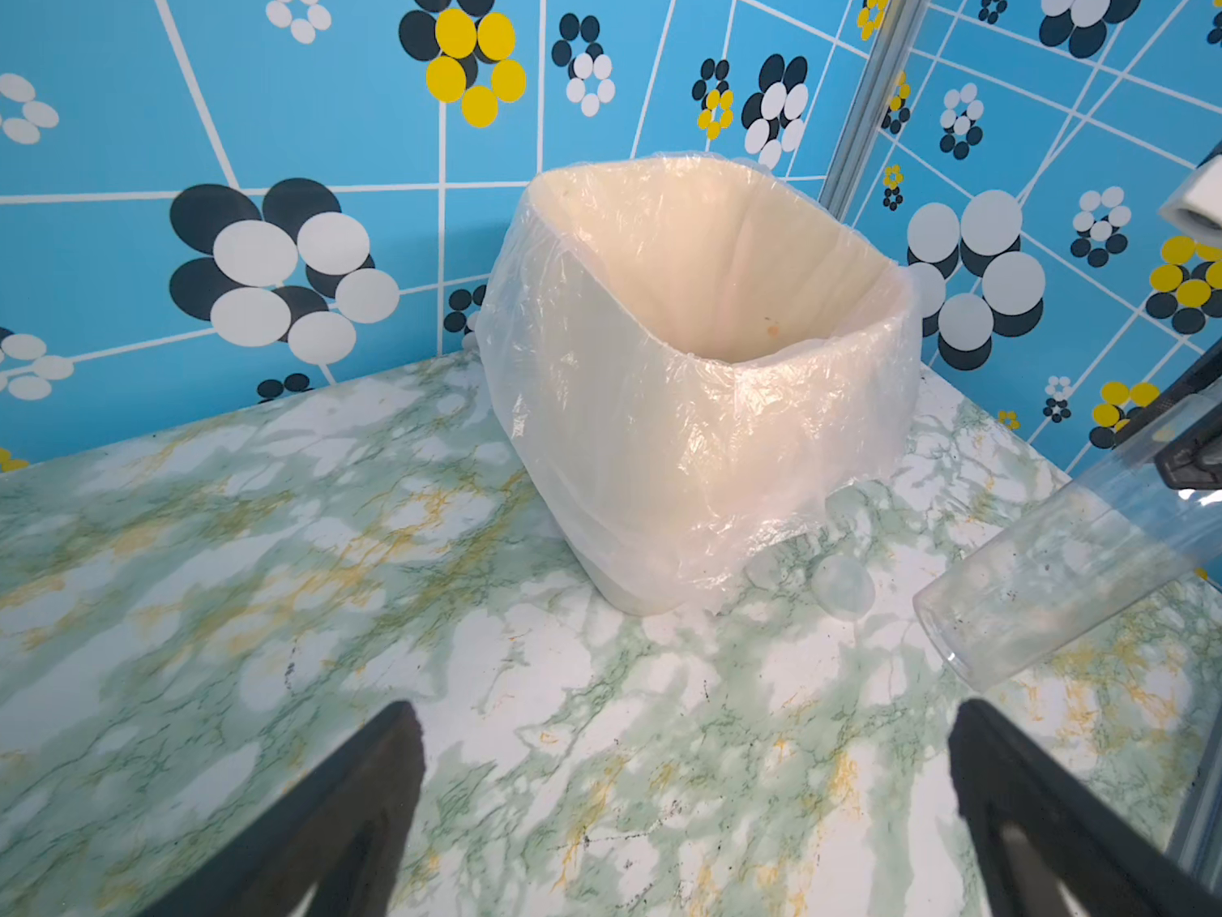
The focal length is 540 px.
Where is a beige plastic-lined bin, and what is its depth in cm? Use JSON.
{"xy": [713, 434], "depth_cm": 25.2}
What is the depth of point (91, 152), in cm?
36.3
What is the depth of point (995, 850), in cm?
8.3
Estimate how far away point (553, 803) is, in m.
0.348
